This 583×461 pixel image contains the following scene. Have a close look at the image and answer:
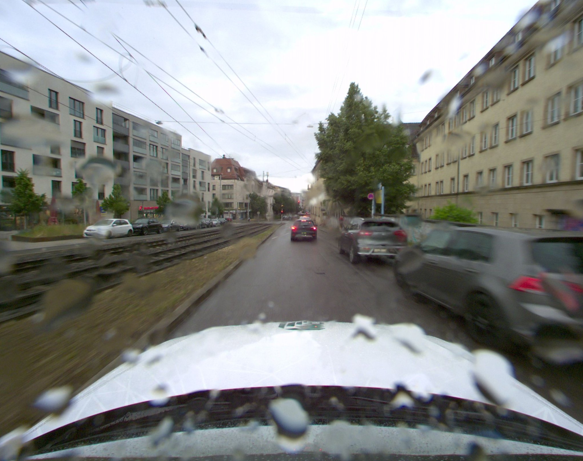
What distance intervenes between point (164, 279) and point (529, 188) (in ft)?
80.4

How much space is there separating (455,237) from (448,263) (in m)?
0.46

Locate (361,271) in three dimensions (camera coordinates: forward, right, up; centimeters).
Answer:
(779, 197, -112)

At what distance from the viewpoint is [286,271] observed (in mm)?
7902

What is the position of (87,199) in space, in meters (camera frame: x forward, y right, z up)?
(23.59, -16.96, 2.59)

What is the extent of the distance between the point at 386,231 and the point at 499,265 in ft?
18.6

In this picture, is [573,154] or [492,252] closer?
[492,252]

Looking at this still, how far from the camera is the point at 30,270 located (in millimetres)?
7970

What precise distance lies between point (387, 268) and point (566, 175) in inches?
648

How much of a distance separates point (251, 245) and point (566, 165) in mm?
19511

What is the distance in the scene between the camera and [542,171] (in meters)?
18.4

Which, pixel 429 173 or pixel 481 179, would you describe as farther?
pixel 429 173

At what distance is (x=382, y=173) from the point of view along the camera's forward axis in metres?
23.2

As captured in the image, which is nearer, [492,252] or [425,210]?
[492,252]

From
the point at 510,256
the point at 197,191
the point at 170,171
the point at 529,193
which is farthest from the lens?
the point at 197,191

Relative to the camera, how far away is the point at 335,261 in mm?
9592

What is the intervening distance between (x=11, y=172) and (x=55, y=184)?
220 inches

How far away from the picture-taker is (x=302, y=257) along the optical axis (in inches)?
424

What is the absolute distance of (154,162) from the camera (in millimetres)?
55607

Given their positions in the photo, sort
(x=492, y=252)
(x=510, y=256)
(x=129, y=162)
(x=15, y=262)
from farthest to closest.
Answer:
(x=129, y=162) → (x=15, y=262) → (x=492, y=252) → (x=510, y=256)

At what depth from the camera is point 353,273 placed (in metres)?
8.57

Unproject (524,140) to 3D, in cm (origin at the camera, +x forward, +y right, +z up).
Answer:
(2012, 1752, 663)

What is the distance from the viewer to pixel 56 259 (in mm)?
10520
